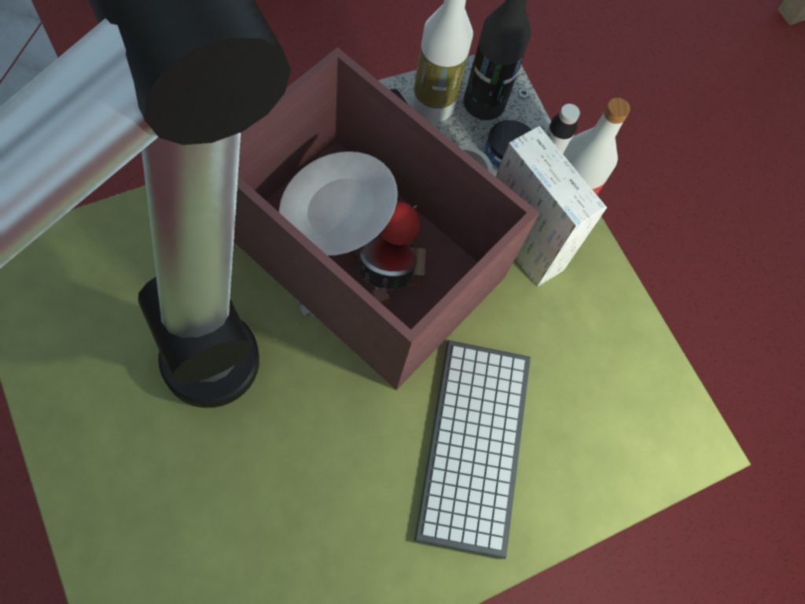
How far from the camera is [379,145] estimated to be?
49.17 inches

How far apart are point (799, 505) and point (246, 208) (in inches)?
59.43

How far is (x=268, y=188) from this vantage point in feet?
4.178

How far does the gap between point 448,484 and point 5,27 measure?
5.029 ft

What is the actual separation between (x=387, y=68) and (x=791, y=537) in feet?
5.143

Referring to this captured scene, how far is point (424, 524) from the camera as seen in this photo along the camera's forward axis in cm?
111.5

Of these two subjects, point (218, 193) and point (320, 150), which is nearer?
point (218, 193)

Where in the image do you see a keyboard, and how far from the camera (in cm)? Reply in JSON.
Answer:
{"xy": [474, 451], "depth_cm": 116.4}

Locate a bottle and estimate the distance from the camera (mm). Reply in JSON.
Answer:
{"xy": [564, 126], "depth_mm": 1295}

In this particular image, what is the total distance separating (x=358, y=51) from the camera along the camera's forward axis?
2241 mm

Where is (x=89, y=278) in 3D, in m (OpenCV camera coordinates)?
(-0.479, -0.035, 1.222)

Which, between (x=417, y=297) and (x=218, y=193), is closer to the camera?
(x=218, y=193)

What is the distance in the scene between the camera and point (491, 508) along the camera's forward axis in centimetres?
113.3

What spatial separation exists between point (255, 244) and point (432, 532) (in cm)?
48.8

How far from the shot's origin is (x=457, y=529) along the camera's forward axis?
1117mm

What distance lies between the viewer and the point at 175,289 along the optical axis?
2.833ft

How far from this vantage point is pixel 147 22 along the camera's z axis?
1.717ft

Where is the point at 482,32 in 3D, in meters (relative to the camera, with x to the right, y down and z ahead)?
(0.124, -0.419, 1.244)

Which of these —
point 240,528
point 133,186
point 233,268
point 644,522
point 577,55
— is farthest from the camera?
point 577,55
